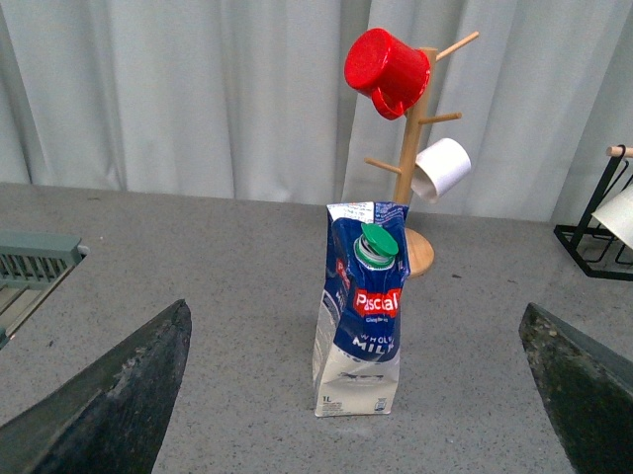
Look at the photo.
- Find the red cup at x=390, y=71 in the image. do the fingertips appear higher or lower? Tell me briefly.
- The fingertips are lower in the image.
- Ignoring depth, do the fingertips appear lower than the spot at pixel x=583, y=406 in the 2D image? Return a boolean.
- False.
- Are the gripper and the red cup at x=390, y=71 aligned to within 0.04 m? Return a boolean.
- false
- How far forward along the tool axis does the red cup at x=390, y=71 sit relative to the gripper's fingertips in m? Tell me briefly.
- Estimated 0.360 m.
